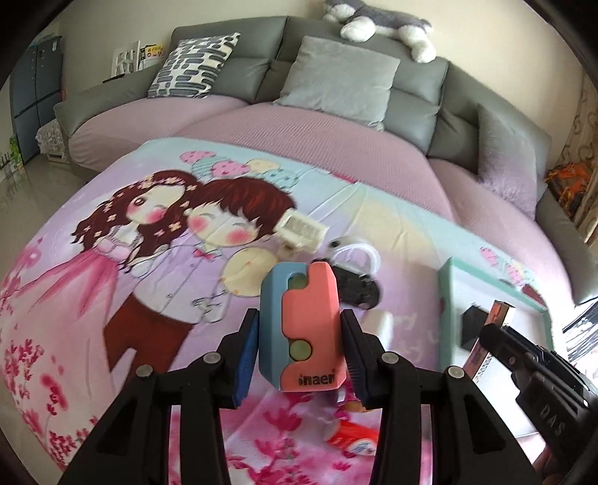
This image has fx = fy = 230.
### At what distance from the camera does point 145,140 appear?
20.1 inches

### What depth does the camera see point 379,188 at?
17.0 inches

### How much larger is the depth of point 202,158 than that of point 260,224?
3.3 inches

